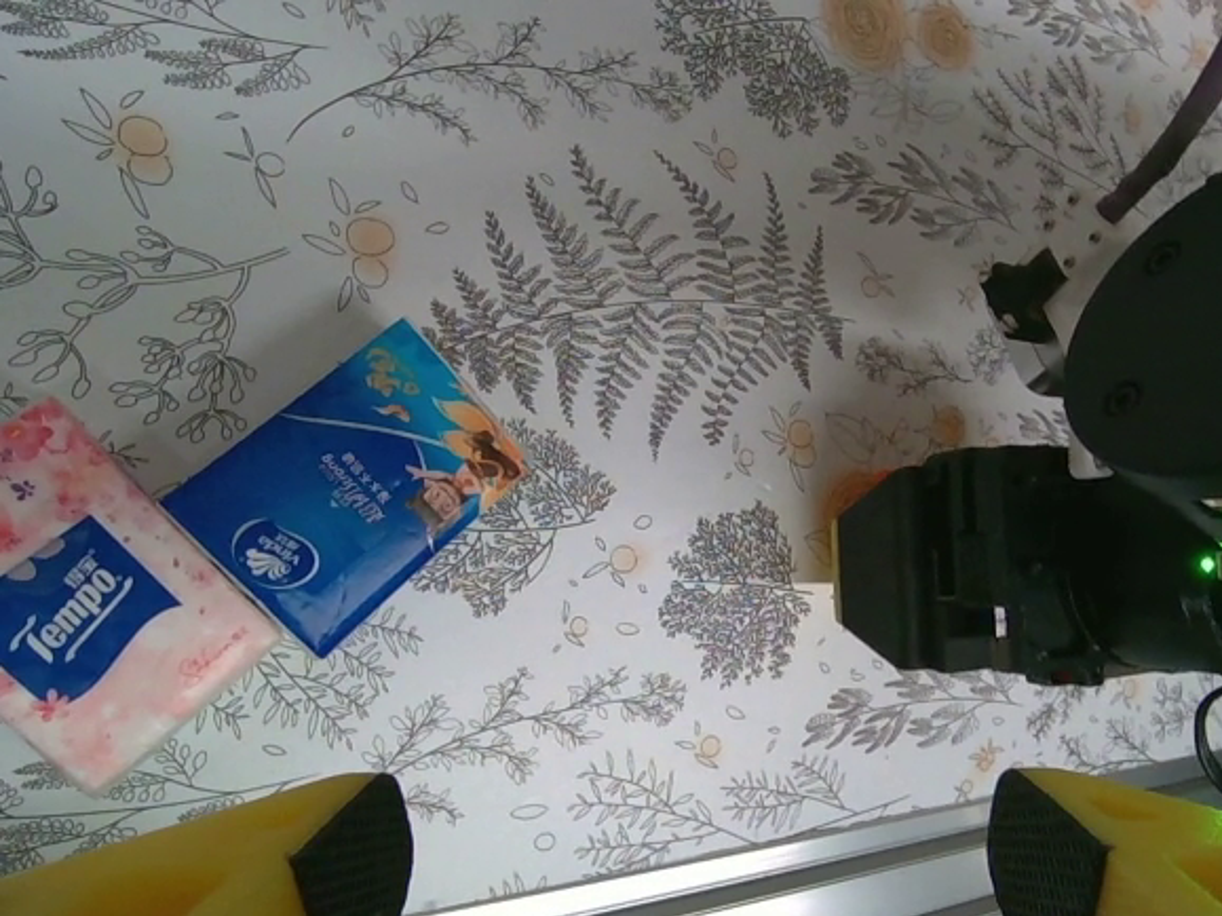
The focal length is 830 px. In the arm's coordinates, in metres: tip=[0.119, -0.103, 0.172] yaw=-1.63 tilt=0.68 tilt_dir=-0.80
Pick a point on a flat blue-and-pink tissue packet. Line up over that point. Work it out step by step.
Flat blue-and-pink tissue packet: at (349, 507)
Spot straight below the gripper: (427, 644)
Error right in the image ≈ -0.024 m
Error up in the image ≈ 0.039 m
Image right, in the arm's axes = (cos(yaw), sin(yaw)) = (cos(-1.63), sin(-1.63)) = (-0.059, -0.998)
Image up, in the arm's axes = (-sin(yaw), cos(yaw)) = (0.998, -0.059)
Move = error right * image right + error up * image up = -0.024 * (-0.059, -0.998) + 0.039 * (0.998, -0.059) = (0.040, 0.022) m
New position = tip + move = (0.119, -0.103) + (0.040, 0.022) = (0.159, -0.081) m
Distance to move = sqrt(0.040^2 + 0.022^2) = 0.046 m
Already lined up (within 0.02 m)? 0.046 >= 0.02, so no
